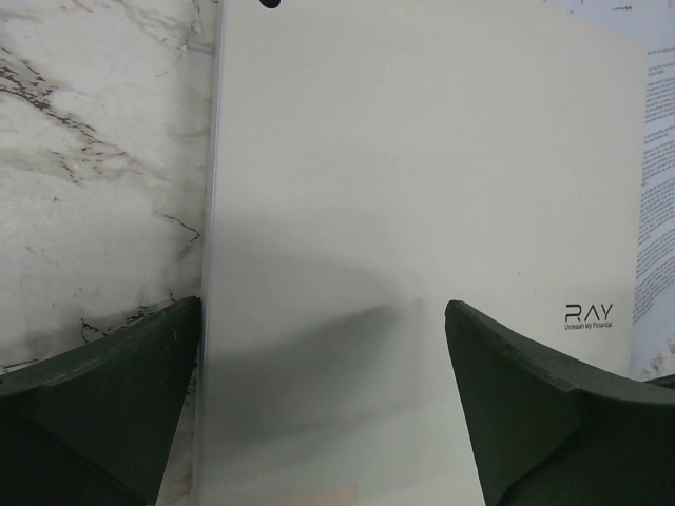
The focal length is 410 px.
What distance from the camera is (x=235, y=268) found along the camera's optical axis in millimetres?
143

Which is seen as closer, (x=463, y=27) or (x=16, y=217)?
(x=16, y=217)

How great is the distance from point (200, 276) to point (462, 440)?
0.139 m

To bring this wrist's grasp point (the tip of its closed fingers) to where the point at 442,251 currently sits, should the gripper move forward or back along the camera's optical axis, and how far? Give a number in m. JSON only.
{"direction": "forward", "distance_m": 0.032}

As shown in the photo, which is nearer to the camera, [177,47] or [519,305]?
[177,47]

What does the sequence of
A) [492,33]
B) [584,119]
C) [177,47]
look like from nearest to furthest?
[177,47] → [492,33] → [584,119]

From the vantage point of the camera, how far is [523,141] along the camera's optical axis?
201 millimetres

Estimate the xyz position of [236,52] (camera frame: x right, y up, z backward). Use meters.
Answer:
(-0.036, 0.071, -0.141)

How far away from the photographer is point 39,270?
127 millimetres

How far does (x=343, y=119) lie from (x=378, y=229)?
0.045 metres

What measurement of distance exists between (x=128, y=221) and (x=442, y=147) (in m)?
0.129

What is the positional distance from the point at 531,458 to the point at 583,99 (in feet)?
0.675

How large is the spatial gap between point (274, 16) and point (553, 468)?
0.158 meters

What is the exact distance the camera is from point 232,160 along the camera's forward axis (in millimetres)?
142

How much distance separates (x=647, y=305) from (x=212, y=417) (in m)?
0.397

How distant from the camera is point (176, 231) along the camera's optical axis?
14.8 centimetres

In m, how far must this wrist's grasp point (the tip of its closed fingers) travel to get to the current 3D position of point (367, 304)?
0.024

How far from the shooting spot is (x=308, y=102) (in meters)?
0.153

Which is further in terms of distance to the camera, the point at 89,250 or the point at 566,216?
the point at 566,216

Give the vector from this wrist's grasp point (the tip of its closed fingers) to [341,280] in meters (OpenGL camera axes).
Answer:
(0.007, 0.010, -0.012)

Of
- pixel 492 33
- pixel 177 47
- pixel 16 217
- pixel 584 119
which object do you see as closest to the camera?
pixel 16 217

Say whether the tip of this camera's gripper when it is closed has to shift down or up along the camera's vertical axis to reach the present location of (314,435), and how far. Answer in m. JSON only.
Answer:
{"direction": "down", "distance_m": 0.049}

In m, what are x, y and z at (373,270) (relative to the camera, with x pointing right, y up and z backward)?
(0.013, -0.005, -0.167)

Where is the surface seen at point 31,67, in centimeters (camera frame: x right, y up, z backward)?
(-9.4, 5.8, -12.4)

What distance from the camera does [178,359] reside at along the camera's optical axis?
0.423ft

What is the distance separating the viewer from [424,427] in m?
0.182

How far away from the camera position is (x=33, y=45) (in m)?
0.125
